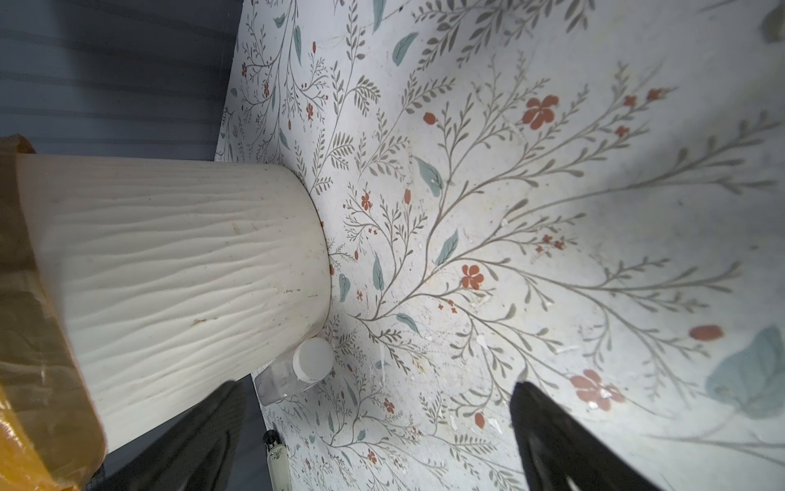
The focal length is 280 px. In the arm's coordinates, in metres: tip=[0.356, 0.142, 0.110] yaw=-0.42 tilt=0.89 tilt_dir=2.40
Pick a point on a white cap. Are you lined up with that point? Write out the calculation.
White cap: at (312, 362)
Going straight down, the gripper lands at: (506, 306)
Gap right in the image ≈ -0.168 m
Gap up in the image ≈ -0.104 m
Image right, in the arm's axes = (cos(yaw), sin(yaw)) = (cos(-0.42), sin(-0.42)) = (0.913, -0.408)
Image up, in the arm's axes = (-sin(yaw), cos(yaw)) = (0.408, 0.913)
Move = gap right * image right + gap up * image up = -0.168 * (0.913, -0.408) + (-0.104) * (0.408, 0.913) = (-0.196, -0.026) m
Target = tip + move = (0.356, 0.142) + (-0.196, -0.026) = (0.160, 0.116) m
Distance to move = sqrt((-0.196)^2 + (-0.026)^2) = 0.198 m
Lined up (within 0.02 m)? 0.198 >= 0.02, so no
